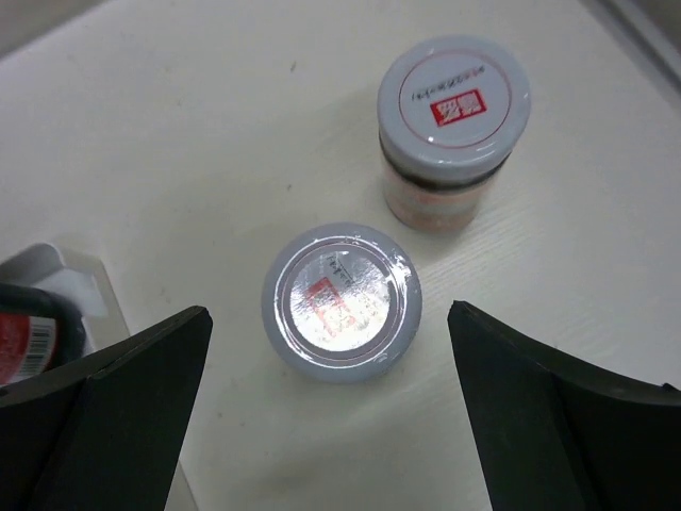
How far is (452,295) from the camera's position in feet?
0.805

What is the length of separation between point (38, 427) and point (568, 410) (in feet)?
0.287

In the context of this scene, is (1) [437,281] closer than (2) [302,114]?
Yes

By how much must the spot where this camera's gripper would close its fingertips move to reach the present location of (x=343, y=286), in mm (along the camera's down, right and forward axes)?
(-9, 5, 7)

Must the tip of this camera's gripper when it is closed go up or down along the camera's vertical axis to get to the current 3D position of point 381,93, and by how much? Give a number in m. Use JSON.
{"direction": "up", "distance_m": 0.088}

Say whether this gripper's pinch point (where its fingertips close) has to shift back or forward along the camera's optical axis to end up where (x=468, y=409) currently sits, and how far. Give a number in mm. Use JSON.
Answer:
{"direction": "back", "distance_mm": 20}

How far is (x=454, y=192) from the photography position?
187 millimetres

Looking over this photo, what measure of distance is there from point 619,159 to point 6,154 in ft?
1.384

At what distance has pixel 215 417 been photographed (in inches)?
9.73

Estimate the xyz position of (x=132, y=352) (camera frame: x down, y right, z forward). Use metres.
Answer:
(0.022, -0.050, 0.099)

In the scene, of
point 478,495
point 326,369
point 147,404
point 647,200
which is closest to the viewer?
point 147,404

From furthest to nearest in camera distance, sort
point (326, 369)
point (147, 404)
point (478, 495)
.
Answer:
point (478, 495) → point (326, 369) → point (147, 404)

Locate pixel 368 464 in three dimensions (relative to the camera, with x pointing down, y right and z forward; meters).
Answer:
(0.114, 0.015, 0.232)

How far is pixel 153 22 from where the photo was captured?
0.318 meters

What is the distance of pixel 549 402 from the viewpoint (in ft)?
0.250

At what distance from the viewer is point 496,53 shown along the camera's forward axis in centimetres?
17.0

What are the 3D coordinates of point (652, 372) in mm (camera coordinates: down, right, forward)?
(61, 168, 224)

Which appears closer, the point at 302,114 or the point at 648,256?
the point at 648,256

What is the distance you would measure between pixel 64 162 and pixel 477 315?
31.1 centimetres

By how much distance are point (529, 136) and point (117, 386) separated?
25.9cm

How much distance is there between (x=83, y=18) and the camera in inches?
12.91

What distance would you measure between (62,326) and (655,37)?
0.418m

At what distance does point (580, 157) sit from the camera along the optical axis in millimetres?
254

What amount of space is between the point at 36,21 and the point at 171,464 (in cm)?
39.6

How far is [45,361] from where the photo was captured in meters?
0.234

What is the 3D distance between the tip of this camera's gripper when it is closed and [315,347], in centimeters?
1.5
